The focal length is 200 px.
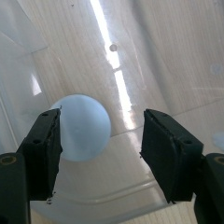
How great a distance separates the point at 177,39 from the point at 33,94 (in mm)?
133

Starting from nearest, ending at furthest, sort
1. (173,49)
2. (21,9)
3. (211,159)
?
(211,159) → (21,9) → (173,49)

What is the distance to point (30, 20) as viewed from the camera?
0.529 ft

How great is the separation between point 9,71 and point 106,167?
12.0 cm

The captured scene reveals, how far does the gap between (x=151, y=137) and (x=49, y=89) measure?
0.355 ft

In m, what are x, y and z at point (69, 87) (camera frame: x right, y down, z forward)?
(-0.037, -0.021, 0.172)

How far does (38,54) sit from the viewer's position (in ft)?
0.54

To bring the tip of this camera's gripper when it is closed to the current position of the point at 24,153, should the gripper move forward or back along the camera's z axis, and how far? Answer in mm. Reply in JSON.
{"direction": "back", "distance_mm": 43}

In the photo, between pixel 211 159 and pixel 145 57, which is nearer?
pixel 211 159

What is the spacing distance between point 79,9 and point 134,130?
11.3cm

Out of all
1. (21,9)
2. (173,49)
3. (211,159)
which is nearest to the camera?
(211,159)

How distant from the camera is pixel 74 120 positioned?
0.16 meters

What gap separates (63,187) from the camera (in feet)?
0.59

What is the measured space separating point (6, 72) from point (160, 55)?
0.13 meters

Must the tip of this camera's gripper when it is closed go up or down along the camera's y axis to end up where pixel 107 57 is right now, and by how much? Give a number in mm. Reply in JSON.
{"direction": "up", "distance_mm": 53}

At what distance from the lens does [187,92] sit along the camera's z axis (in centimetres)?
18.8

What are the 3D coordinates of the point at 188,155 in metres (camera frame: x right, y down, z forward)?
(0.026, 0.015, 0.073)

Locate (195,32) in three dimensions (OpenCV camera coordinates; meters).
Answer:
(0.071, -0.068, 0.184)

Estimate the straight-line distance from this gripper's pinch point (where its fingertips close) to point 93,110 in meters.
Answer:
0.05

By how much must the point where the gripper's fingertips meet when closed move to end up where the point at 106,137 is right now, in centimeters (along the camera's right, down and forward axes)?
(0.1, 1.4, 5.3)

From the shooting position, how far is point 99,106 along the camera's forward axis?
0.17 metres

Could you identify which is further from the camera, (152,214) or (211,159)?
(152,214)

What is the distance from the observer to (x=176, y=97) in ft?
0.61

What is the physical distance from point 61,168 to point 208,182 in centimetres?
13.7

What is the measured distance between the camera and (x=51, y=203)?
180mm

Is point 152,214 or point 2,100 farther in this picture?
point 152,214

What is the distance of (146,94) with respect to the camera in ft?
0.60
